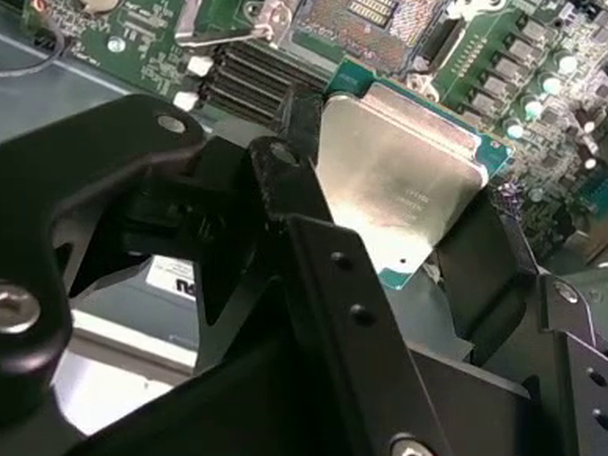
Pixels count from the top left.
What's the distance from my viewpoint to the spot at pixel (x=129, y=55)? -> The camera is 303 millimetres from the spot at pixel (x=129, y=55).
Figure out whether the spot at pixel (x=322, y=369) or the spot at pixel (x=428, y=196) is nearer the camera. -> That's the spot at pixel (x=322, y=369).
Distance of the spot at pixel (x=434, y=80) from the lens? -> 295 millimetres from the camera.
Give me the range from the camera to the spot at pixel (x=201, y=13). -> The camera is 286 millimetres from the spot at pixel (x=201, y=13).
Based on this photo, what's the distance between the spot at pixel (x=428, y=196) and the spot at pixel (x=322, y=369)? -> It comes to 82 millimetres.
